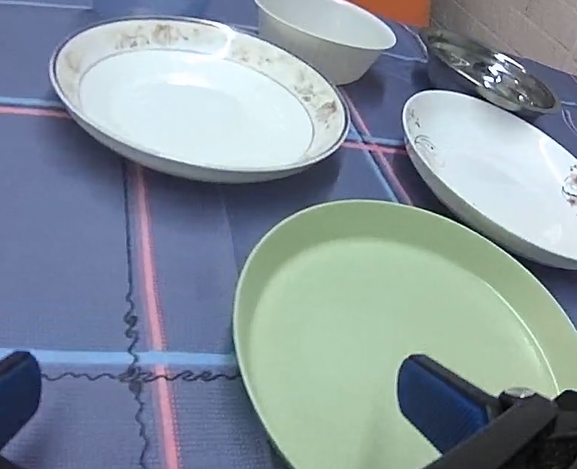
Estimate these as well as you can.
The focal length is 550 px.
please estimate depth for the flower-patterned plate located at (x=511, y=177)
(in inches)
15.3 inches.
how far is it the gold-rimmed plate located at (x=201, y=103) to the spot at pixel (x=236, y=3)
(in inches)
8.3 inches.
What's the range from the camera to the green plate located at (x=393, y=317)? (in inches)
9.7 inches.
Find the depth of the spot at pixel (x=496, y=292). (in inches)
10.8 inches.
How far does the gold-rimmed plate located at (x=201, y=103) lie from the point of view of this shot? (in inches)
12.9 inches.
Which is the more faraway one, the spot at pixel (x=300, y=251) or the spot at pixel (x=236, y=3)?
The spot at pixel (x=236, y=3).
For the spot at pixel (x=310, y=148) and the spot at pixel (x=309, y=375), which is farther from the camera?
The spot at pixel (x=310, y=148).
